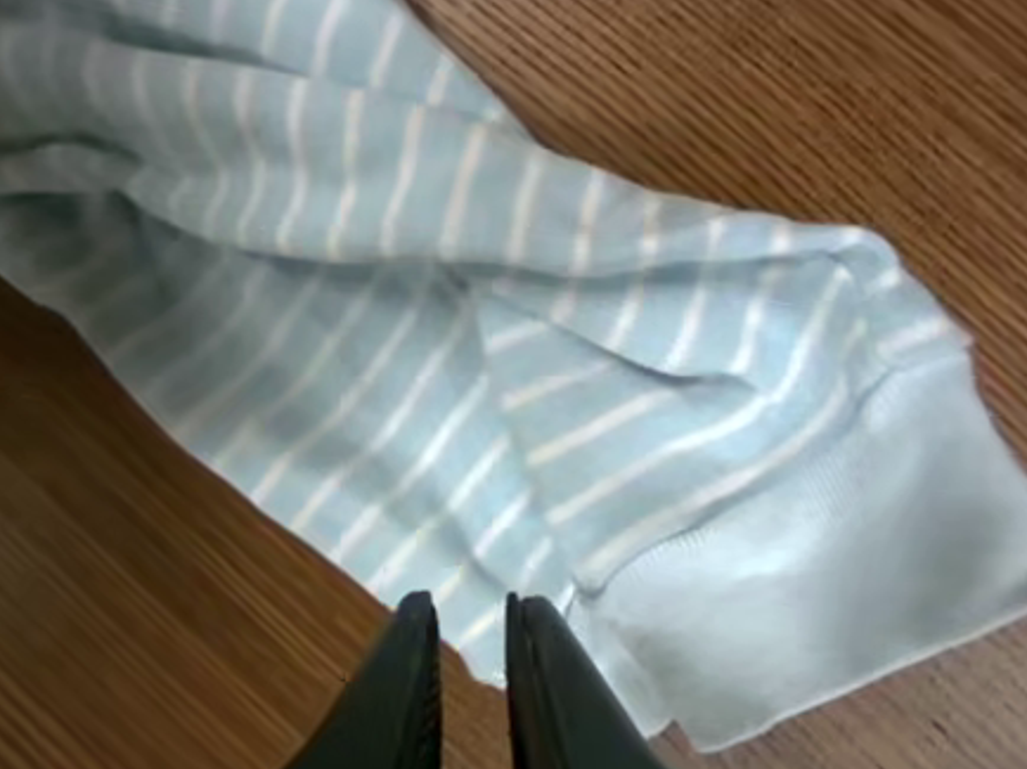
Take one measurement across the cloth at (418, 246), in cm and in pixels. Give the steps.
Real size ≈ 9.2 cm
Endpoints: (269, 515), (500, 101)
Size in pixels = √((500 − 269)² + (515 − 101)²) = 474 px
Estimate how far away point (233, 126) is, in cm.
14.5
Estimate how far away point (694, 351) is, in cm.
12.8
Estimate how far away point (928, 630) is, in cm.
14.2
